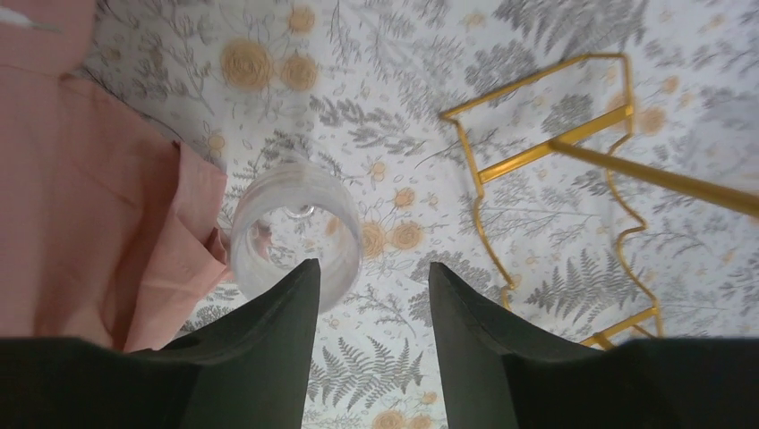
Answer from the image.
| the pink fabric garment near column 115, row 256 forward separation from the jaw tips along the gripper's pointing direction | 0.05m. |
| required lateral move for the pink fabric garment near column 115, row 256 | Left. |
